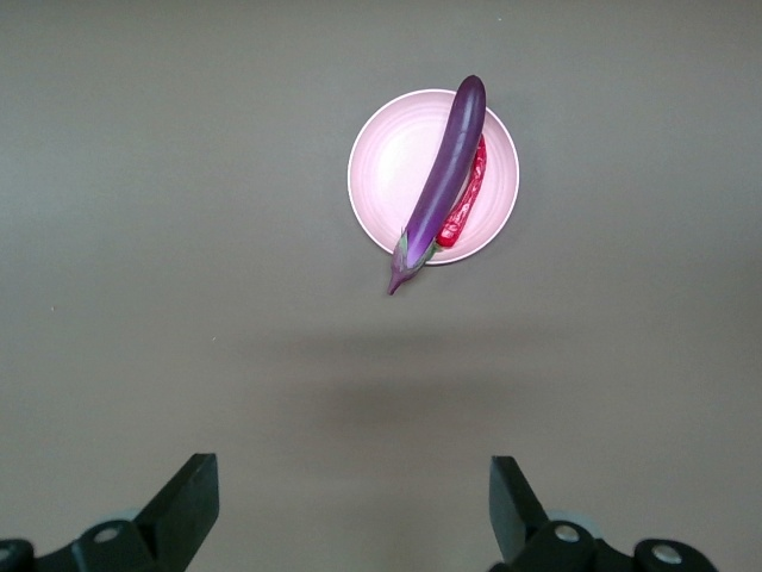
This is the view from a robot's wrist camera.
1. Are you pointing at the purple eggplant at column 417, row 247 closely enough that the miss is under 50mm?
no
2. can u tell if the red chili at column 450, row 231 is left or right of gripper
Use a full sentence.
From the hand's current position, the red chili at column 450, row 231 is to the right.
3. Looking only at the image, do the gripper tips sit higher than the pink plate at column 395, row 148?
No.
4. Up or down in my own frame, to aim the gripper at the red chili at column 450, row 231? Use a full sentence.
To aim directly at the red chili at column 450, row 231, the end effector must shift, in its own frame, up.
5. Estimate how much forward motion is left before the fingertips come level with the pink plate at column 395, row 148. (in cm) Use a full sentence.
In the gripper's forward direction, the gap from the tips to the pink plate at column 395, row 148 measures 39.9cm.
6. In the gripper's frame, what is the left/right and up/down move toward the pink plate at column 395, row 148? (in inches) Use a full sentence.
To line the gripper up with the pink plate at column 395, row 148 in its own frame, it should move 0.9in right and 7.7in up.
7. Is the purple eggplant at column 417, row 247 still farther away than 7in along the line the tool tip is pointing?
yes
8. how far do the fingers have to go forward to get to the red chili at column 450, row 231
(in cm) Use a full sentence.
Projected onto the approach axis, the distance from the fingertips to the red chili at column 450, row 231 comes to 37.8cm.
